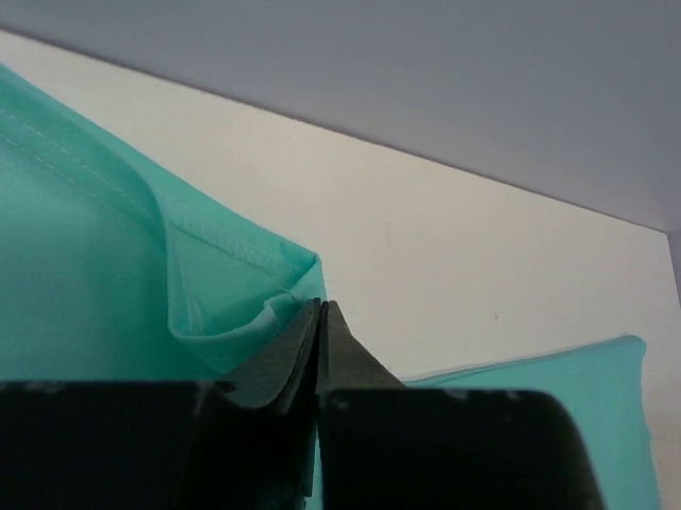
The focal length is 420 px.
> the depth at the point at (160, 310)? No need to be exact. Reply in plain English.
Roughly 134 millimeters from the viewpoint.
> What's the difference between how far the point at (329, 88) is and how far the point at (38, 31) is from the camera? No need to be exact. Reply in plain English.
That's about 39 millimeters.
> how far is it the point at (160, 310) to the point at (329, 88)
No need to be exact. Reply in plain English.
I'd say 102 millimeters.
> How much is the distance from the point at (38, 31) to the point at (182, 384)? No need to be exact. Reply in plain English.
Roughly 139 millimeters.
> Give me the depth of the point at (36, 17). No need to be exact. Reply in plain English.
118 millimeters or so.
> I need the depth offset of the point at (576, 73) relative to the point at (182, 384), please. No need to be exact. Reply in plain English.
Around 128 millimeters deeper.
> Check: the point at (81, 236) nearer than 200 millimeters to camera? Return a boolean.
true
